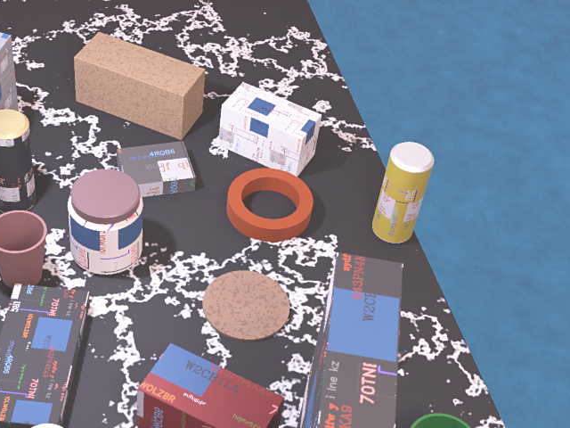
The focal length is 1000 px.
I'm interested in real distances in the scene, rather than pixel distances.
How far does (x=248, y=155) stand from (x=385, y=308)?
22.89 inches

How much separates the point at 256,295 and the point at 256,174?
0.621 ft

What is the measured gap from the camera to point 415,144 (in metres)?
1.228

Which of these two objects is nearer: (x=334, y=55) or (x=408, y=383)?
(x=408, y=383)

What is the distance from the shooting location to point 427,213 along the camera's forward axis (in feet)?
8.001

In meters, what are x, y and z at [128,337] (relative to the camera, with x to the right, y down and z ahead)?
(-0.179, 0.141, 1.143)

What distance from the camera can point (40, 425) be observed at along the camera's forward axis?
986 millimetres

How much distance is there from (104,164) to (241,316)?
0.308 meters

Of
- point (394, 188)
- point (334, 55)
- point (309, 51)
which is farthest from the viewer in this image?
point (334, 55)

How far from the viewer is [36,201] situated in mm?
1272

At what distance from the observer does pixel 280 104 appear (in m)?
1.345

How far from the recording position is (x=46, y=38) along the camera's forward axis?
1.505 meters

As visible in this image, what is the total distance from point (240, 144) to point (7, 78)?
0.324 metres

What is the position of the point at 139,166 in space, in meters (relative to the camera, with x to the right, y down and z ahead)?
(-0.189, -0.062, 1.300)

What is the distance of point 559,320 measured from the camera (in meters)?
2.253

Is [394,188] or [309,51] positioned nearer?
[394,188]

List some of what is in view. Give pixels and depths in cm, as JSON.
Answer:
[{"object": "jar", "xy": [105, 221], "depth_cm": 113.4}, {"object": "box", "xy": [139, 85], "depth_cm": 134.4}, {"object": "can", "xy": [402, 192], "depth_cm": 122.4}]

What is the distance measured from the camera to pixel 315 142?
1.372m
